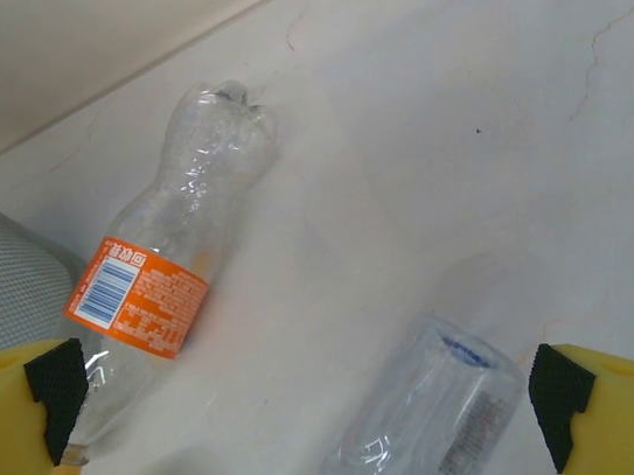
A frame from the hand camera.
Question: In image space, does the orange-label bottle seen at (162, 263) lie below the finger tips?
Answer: No.

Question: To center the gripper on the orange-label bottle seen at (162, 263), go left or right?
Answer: Left.

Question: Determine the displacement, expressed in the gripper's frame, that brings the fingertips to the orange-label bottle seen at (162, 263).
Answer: Left by 0.080 m / down by 0.073 m / forward by 0.143 m.

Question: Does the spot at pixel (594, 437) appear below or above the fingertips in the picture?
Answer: Below.

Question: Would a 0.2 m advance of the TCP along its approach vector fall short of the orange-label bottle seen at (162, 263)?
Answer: No.

